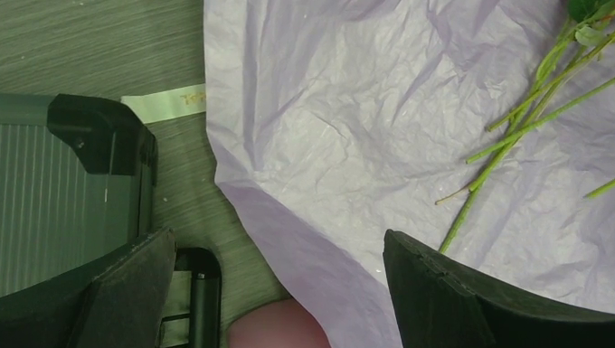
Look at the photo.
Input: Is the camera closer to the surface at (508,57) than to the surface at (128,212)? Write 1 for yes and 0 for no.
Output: 0
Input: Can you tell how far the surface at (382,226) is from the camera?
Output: 369 millimeters
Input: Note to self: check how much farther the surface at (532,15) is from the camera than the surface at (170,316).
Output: 124 millimeters
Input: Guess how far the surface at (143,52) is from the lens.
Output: 341 millimeters
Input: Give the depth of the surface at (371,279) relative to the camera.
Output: 362 millimeters
